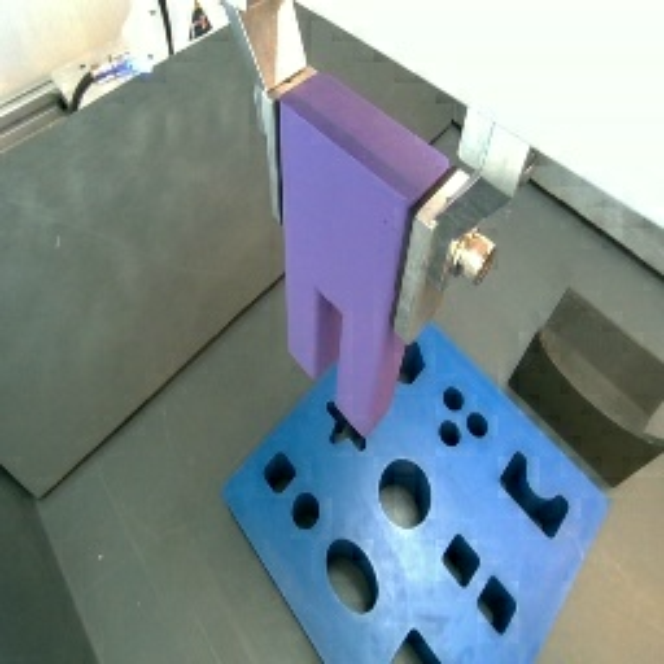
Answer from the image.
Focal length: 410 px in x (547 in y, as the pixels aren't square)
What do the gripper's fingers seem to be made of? The gripper's fingers seem to be made of metal.
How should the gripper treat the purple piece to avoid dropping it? Keep a firm, steady grip on its sides.
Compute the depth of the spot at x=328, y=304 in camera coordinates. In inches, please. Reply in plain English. 7 inches.
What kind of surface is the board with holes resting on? It is resting on a flat, plain grey surface.
